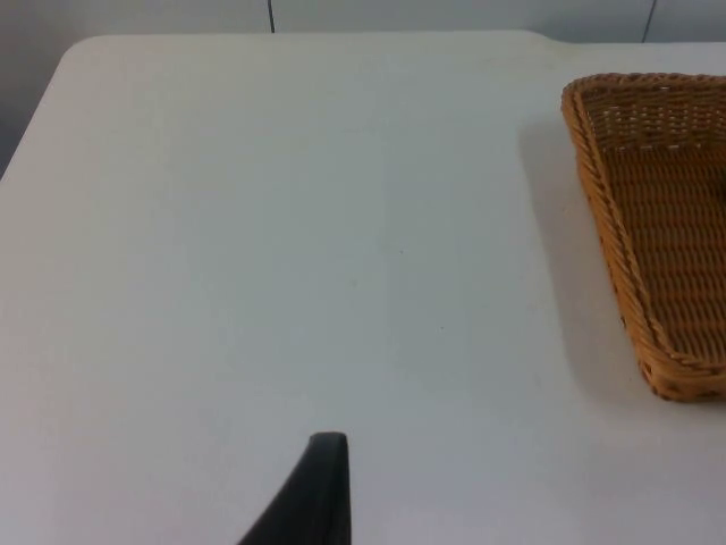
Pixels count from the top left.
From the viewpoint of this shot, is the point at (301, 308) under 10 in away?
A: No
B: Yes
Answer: A
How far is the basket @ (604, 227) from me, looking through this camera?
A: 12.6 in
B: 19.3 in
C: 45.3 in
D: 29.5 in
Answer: B
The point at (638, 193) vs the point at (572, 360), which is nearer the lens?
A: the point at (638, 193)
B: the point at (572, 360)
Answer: B
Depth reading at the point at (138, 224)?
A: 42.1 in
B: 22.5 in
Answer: B
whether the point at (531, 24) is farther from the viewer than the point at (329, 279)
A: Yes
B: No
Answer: A
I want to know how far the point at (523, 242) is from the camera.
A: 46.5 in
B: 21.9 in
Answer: B
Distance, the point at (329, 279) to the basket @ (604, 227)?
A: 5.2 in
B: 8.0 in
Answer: B
